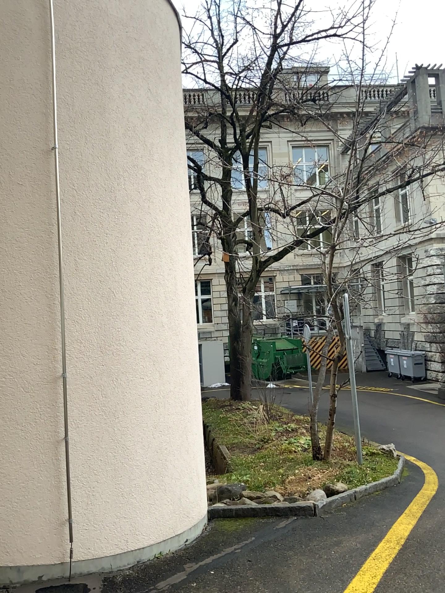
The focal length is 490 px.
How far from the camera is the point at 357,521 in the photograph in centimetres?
417

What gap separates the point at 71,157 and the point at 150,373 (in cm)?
162

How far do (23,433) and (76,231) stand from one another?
1348 millimetres

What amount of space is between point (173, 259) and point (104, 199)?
757mm

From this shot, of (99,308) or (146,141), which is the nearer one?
(99,308)

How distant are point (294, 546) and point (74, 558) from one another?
5.22 feet

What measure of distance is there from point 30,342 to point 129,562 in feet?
5.39

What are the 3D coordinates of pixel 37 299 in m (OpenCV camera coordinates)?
(-1.20, 0.06, 3.20)

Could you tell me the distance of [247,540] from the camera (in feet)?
12.6

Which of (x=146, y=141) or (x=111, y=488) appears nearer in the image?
(x=111, y=488)

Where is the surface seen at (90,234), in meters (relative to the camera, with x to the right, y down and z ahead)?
(-0.90, -0.39, 3.40)

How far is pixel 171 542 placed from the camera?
369cm

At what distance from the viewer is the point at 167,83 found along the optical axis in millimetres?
4098

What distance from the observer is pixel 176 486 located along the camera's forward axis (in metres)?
3.78

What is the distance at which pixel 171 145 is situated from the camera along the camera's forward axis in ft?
13.3

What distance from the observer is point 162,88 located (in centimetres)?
406

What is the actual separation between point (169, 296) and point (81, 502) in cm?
157

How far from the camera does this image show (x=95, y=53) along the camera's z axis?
139 inches

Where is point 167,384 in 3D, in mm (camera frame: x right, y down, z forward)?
(-419, 725, 3783)

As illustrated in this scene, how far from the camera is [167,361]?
380cm

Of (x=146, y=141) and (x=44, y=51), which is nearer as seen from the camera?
(x=44, y=51)
